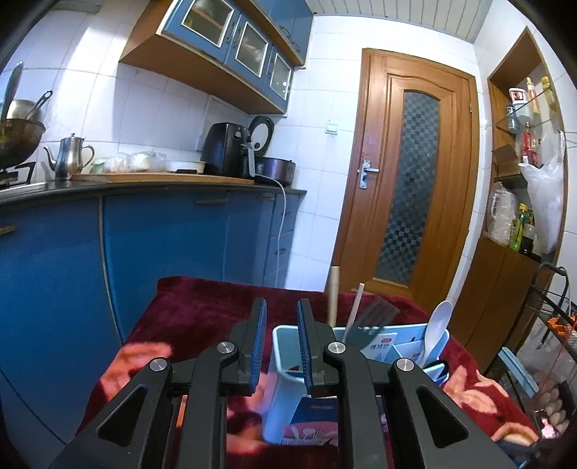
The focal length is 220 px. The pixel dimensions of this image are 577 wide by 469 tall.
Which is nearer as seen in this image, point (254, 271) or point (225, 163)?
point (225, 163)

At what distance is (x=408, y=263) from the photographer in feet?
4.14

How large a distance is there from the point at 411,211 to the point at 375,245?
31.7 cm

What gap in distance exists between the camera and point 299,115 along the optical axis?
1337 millimetres

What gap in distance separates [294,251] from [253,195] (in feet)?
2.39

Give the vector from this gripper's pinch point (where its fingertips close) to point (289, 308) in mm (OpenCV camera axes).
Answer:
(11, 79, 268)

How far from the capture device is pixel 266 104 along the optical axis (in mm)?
1198

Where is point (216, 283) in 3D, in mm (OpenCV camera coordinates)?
(-137, 76, 440)

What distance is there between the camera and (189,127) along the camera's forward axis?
40.06 inches

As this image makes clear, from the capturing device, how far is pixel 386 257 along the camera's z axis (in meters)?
1.31

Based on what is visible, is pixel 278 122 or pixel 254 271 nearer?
pixel 254 271

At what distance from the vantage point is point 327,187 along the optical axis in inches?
54.32

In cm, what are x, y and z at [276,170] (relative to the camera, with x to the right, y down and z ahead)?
(-4.4, -43.9, 123.6)

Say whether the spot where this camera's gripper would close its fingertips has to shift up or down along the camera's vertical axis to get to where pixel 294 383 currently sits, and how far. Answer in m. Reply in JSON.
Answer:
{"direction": "down", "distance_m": 0.049}

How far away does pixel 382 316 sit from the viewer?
160 mm

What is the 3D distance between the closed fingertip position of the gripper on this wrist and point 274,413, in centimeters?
9.4

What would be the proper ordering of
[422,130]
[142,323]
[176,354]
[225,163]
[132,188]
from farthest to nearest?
[422,130], [225,163], [132,188], [142,323], [176,354]

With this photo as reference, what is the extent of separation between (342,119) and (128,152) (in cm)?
124.6

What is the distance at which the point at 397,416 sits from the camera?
5.0 centimetres

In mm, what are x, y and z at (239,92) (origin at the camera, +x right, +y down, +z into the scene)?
(-249, -868, 1020)

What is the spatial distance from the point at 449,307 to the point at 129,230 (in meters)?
0.59

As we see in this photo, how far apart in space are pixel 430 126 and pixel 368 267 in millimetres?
1017

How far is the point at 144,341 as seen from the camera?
23.8 cm

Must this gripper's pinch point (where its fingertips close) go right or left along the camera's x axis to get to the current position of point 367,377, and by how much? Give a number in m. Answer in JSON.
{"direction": "right", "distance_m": 0.028}

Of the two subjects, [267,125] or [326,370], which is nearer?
[326,370]

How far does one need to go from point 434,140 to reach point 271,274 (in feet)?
4.39

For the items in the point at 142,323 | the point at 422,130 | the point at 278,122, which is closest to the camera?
the point at 142,323
